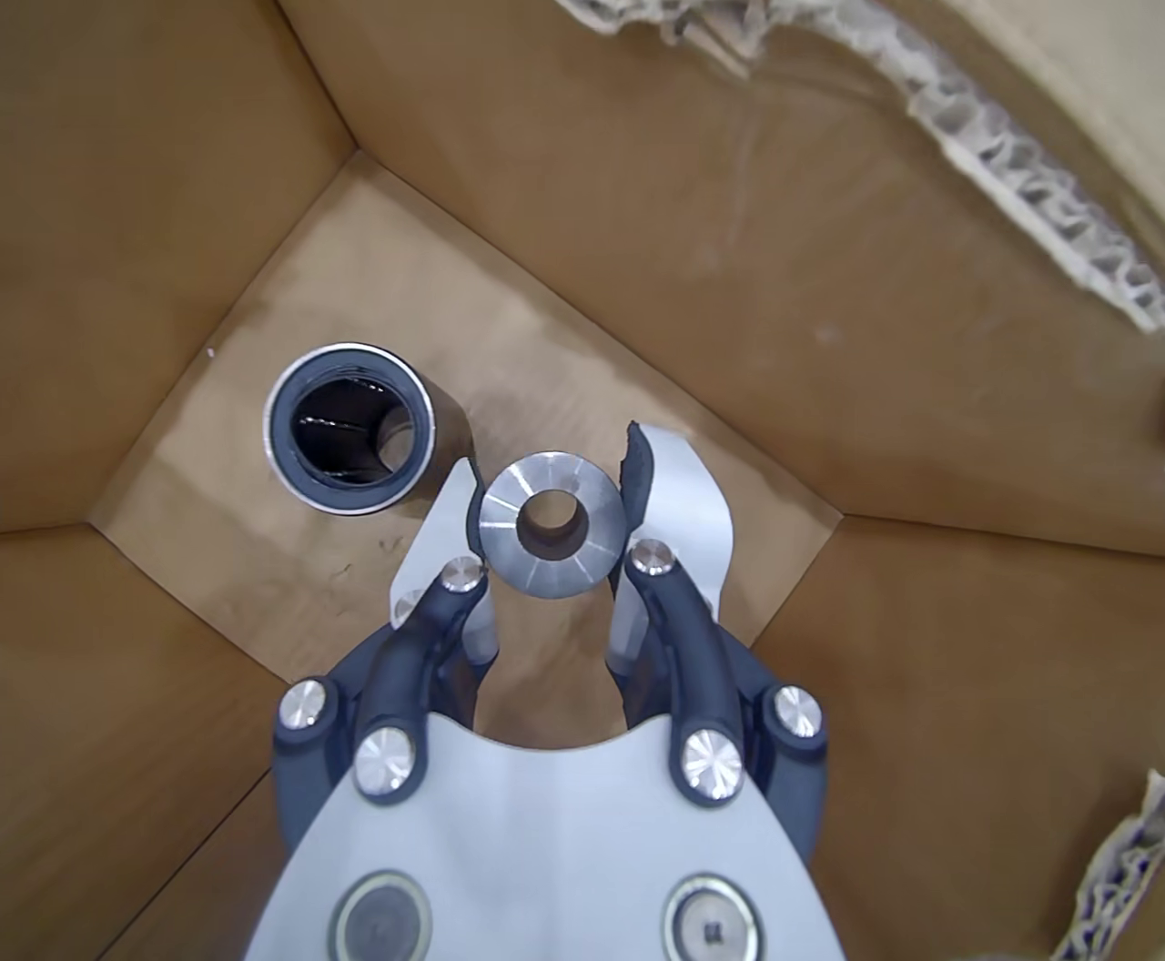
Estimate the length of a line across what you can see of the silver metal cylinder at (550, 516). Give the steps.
Physical size ≈ 3.5 cm
Edge pixels: (538, 453), (566, 596)
Apparent size = √((566 − 538)² + (596 − 453)²) = 146 px
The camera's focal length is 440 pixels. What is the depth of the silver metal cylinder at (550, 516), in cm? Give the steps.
Depth = focal length × physical size ÷ apparent size = 440 × 3.5 ÷ 146 = 10.5 cm
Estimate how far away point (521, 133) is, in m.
0.11
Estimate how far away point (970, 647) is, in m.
0.11
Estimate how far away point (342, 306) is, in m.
0.19
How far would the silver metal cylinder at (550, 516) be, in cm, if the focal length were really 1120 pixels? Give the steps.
Depth = focal length × physical size ÷ apparent size = 1120 × 3.5 ÷ 146 = 26.8 cm
